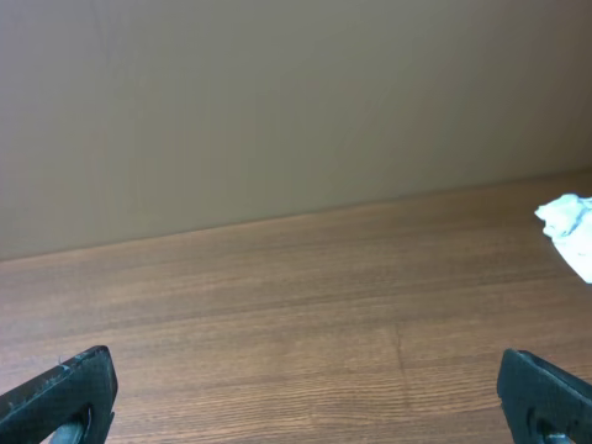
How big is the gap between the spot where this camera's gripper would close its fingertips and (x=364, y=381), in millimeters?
248

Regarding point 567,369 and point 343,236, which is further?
point 343,236

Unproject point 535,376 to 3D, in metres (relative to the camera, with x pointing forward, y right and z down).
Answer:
(0.079, 0.049, 0.032)

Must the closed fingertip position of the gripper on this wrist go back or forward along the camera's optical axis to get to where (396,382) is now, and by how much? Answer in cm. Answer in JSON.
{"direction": "forward", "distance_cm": 21.6}

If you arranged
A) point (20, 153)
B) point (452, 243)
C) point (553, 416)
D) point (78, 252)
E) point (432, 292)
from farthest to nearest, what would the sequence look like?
1. point (78, 252)
2. point (20, 153)
3. point (452, 243)
4. point (432, 292)
5. point (553, 416)

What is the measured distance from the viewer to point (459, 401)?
0.284 meters

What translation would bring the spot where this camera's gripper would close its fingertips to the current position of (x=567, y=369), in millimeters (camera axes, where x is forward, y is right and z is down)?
(195, 201, 77)

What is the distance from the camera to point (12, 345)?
1.499ft

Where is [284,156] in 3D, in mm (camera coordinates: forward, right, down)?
(591, -16, -97)

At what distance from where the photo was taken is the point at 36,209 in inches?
25.09

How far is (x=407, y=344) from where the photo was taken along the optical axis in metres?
0.345

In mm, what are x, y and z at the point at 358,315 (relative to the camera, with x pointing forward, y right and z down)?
(393, 62, 92)

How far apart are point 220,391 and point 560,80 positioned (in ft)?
1.911

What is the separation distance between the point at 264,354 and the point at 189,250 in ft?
0.870

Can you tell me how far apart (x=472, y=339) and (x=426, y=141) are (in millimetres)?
330

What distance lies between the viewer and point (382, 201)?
24.40 inches

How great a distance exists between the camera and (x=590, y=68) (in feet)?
1.721

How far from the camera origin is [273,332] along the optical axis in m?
0.393

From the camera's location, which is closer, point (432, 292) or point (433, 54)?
point (432, 292)

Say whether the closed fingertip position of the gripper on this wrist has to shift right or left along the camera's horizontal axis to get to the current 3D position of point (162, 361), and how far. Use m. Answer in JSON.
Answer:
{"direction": "left", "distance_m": 0.131}

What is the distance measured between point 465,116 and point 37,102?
0.595m

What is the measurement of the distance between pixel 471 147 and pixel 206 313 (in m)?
0.439

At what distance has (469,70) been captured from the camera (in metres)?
0.529

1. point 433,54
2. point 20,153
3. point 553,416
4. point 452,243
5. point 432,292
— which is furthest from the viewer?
point 20,153

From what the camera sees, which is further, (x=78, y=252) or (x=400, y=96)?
(x=78, y=252)

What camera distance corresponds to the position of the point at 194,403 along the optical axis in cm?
33.3

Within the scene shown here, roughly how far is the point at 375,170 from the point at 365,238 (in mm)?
128
